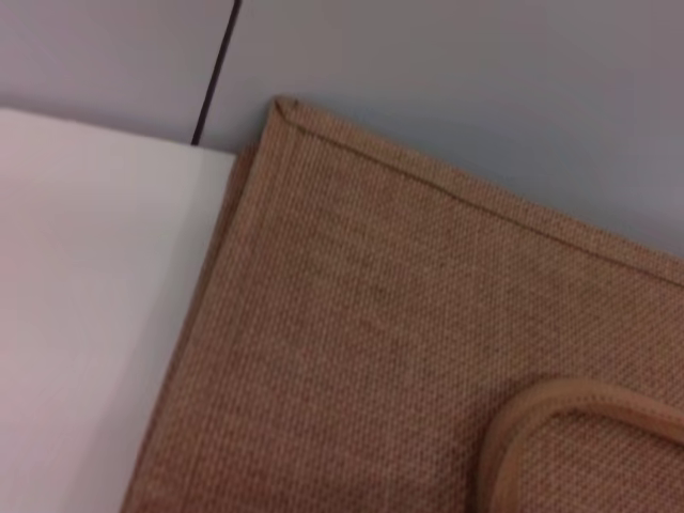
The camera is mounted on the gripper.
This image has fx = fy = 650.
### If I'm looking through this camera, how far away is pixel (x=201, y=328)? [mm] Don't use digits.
two hundred forty-six millimetres

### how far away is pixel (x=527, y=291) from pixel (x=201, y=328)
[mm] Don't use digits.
one hundred fifty-five millimetres

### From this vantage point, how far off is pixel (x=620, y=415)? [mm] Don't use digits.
two hundred eighty-seven millimetres

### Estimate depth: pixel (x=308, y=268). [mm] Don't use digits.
two hundred seventy-four millimetres

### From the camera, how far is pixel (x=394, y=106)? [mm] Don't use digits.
three hundred twenty-one millimetres

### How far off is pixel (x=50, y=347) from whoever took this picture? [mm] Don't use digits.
two hundred forty millimetres

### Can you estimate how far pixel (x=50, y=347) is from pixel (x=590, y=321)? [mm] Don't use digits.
two hundred thirty-seven millimetres

